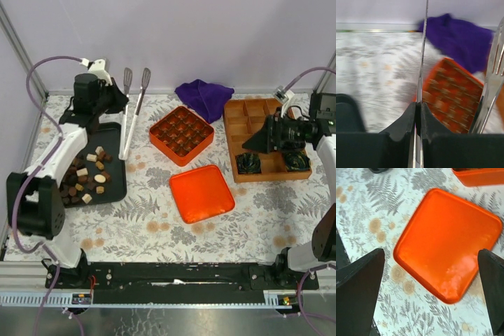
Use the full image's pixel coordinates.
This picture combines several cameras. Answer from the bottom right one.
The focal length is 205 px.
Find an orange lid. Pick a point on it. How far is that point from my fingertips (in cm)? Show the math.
Where the fingertips would meet: at (430, 253), depth ≈ 14.9 cm
Orange lid: at (447, 240), depth ≈ 41.0 cm
Forward = object depth - fingertip depth = 41.0 - 14.9 = 26.1 cm
Right of the fingertips ≈ 3.0 cm
Down from the fingertips ≈ 0.6 cm
Straight-line distance = √(forward² + right² + down²) = √(26.1² + 3.0² + 0.6²) = 26.3 cm
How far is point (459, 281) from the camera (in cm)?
37.7
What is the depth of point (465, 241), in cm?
39.1
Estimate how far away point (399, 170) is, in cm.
53.0
